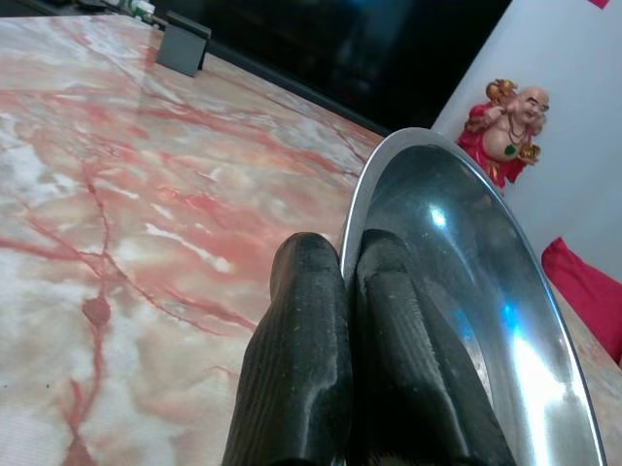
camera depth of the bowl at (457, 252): 20.6cm.
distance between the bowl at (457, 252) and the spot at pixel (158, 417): 16.9cm.
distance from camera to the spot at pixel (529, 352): 21.3cm.
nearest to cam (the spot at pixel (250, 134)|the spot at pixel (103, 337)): The spot at pixel (103, 337).
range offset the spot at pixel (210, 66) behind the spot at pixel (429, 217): 57.4cm.
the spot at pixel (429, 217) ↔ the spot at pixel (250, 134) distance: 41.4cm.
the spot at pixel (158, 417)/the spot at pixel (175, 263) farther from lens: The spot at pixel (175, 263).
